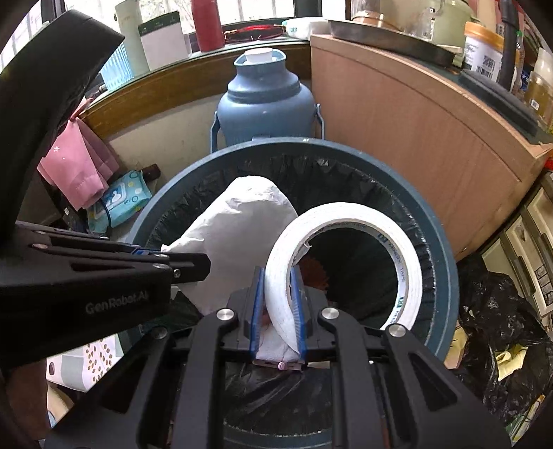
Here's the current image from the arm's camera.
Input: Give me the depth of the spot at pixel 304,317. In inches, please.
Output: Approximately 3.0 in.
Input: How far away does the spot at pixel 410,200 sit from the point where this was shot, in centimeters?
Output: Approximately 16.2 cm.
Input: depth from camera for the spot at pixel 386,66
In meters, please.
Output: Approximately 0.169 m.
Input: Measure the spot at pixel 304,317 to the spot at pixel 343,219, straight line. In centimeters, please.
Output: Approximately 7.5 cm.
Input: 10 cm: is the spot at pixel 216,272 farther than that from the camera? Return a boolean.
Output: True
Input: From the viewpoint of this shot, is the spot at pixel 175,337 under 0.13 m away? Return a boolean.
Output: True
